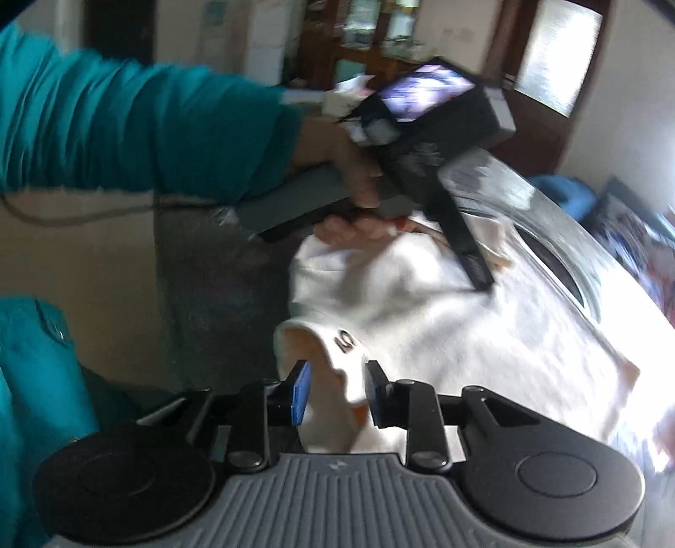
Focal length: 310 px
Query: What's the camera depth reading for the spot at [153, 323]? Give it in metres.
Result: 0.198 m
Query: What margin of depth does the spot at [588, 242] have over the spot at [384, 207]? Give it in metres.
Result: 0.229 m
Query: distance camera the spot at [308, 121]
Give it in metres.
Result: 0.183 m
Query: Depth of the spot at [193, 179] from the viewer? Give it in metres.
Result: 0.179 m
Query: From this vantage point, how far off is the spot at [359, 345]? Give it in metres.
Result: 0.192 m
